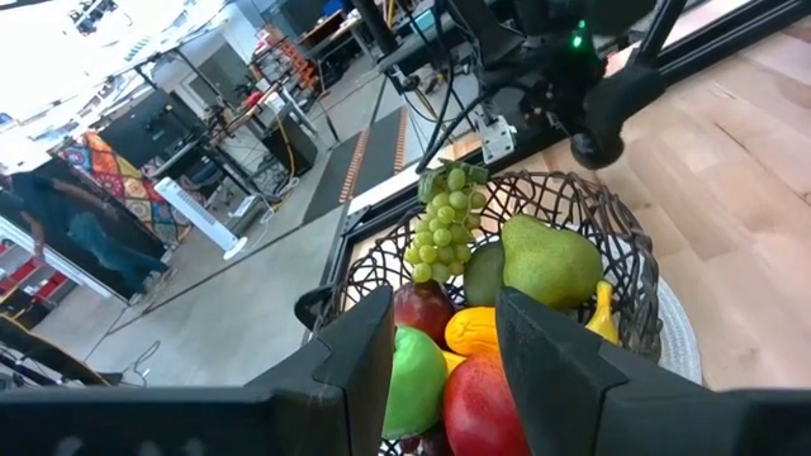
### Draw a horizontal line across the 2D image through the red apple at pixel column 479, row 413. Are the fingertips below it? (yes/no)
no

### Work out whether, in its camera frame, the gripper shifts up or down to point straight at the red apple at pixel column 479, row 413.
down

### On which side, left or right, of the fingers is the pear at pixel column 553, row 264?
right

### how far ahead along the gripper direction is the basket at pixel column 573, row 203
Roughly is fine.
265 mm

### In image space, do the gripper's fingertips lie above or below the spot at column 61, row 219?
below

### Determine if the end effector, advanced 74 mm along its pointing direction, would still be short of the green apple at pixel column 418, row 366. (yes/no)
yes

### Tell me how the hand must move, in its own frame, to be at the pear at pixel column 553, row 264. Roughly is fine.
102 mm right, 78 mm down and 197 mm forward

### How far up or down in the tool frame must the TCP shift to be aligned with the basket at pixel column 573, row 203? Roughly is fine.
48 mm down

